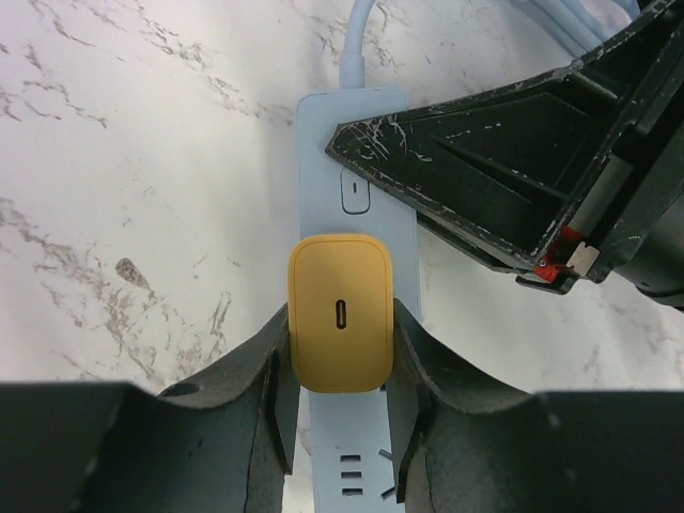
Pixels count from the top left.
the depth at pixel <428, 304>? Give it in cm. Number only.
20.6
Which is more close to camera, pixel <308, 129> or pixel <643, 333>?
pixel <308, 129>
Who is nearer to the camera, pixel <328, 314> or pixel <238, 375>?
pixel <238, 375>
what depth is pixel <638, 28> at
Give it in cm. Number only.
12.8
If I'm looking through this camera, how far away is pixel <587, 127>? Give it in cm. Number only.
13.8
